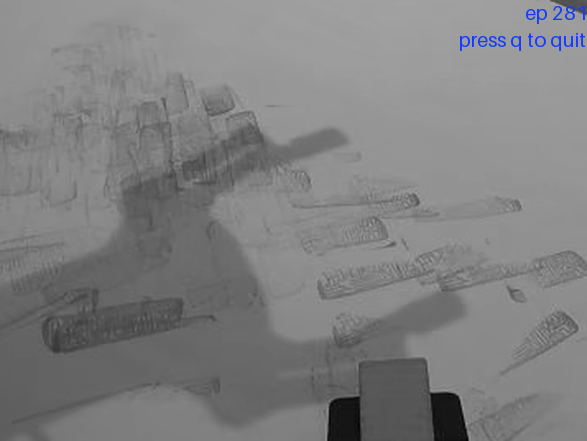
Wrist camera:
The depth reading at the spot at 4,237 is 0.244 m.
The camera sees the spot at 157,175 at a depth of 0.261 m.
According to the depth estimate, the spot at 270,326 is 0.215 m from the camera.
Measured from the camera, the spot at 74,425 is 0.197 m away.
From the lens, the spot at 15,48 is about 0.314 m away.
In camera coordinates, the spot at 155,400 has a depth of 0.201 m.
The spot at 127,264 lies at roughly 0.234 m from the camera.
